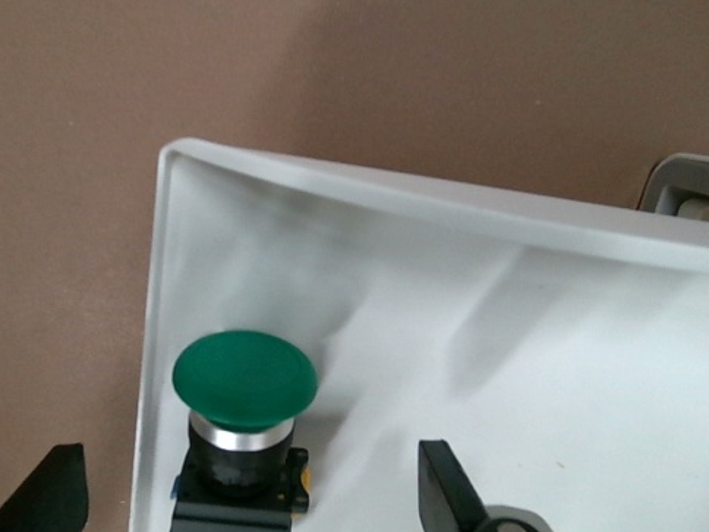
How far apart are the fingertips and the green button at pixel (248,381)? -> Something like 25 millimeters.
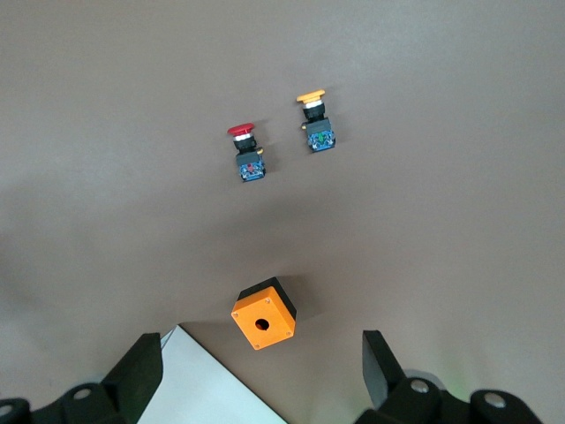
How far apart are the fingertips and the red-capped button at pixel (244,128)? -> Something like 355 millimeters.
